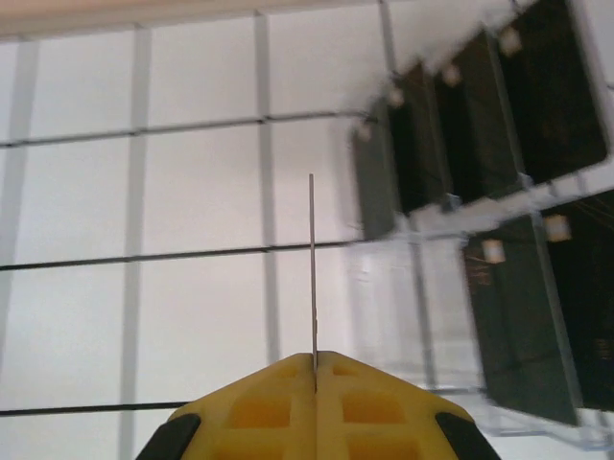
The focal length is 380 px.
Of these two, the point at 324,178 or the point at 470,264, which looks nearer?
the point at 470,264

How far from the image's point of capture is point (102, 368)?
0.841 ft

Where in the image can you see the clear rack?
[403,287]

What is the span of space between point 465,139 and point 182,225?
0.637ft

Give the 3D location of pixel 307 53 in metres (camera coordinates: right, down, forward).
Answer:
(0.001, -0.142, 0.297)

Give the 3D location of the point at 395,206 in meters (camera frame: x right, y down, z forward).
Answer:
(0.051, -0.016, 0.217)

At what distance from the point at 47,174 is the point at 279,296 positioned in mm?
206

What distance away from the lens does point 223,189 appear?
278 millimetres

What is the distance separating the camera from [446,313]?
0.242 m

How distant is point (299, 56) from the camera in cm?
29.7

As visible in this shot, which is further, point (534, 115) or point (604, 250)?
point (534, 115)

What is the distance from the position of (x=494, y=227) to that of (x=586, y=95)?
0.067 metres

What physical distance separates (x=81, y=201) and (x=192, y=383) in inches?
6.28

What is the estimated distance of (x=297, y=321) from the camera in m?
0.254

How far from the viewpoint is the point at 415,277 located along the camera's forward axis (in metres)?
0.250

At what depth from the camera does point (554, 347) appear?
0.544 ft

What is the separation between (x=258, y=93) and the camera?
0.959 ft

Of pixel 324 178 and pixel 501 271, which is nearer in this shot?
pixel 501 271
